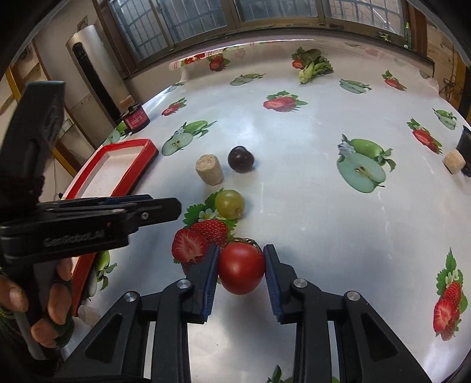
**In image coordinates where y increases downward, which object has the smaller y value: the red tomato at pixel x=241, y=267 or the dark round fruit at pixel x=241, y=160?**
the dark round fruit

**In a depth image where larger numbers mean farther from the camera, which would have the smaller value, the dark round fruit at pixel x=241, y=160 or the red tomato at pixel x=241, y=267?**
the red tomato

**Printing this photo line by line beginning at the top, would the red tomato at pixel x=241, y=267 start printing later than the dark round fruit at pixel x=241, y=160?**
yes

